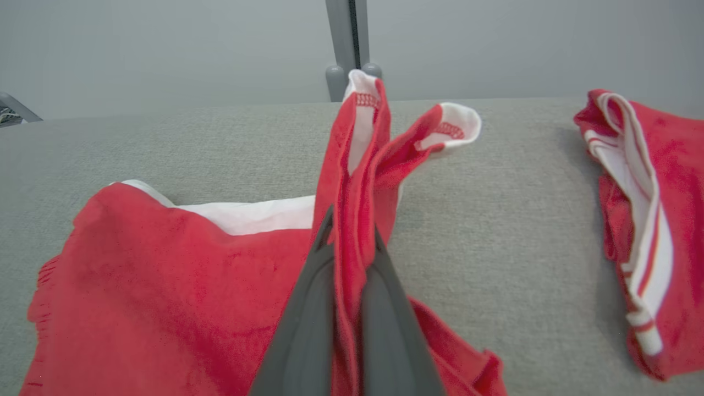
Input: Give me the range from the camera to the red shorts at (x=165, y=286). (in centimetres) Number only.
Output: 15.6
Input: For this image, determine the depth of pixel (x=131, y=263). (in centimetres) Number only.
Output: 16.2
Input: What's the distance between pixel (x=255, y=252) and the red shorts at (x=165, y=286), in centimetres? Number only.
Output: 5.6
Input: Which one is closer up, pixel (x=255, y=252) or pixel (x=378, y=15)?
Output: pixel (x=255, y=252)
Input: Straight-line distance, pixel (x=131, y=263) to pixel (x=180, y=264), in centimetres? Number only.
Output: 3.1
